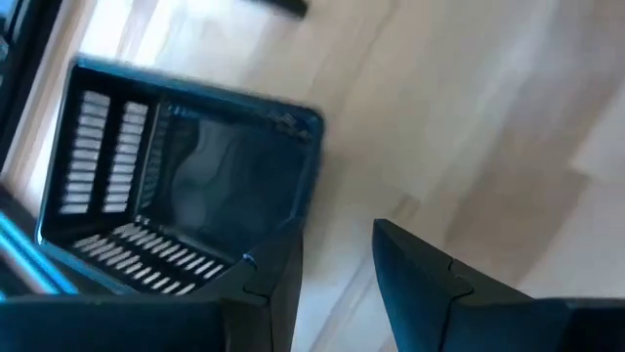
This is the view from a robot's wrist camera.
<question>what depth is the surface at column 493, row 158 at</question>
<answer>The camera is separated from the surface at column 493, row 158 by 6.1 inches.</answer>
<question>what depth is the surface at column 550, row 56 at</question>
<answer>The camera is separated from the surface at column 550, row 56 by 5.8 inches.</answer>
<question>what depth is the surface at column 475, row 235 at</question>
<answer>The camera is separated from the surface at column 475, row 235 by 6.2 inches.</answer>
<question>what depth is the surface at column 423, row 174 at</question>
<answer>The camera is separated from the surface at column 423, row 174 by 6.5 inches.</answer>
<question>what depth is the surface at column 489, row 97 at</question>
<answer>The camera is separated from the surface at column 489, row 97 by 6.1 inches.</answer>
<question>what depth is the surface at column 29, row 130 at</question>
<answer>The camera is separated from the surface at column 29, row 130 by 10.6 inches.</answer>
